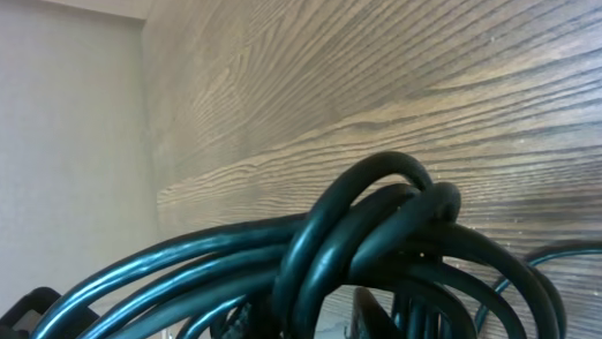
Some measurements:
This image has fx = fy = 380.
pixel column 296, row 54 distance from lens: 35 centimeters
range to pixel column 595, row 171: 16 centimeters
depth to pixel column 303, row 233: 8 centimeters
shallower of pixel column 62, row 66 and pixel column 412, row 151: Pixel column 412, row 151
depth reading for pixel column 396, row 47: 25 centimeters
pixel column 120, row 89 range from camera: 86 centimeters
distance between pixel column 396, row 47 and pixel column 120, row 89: 78 centimeters
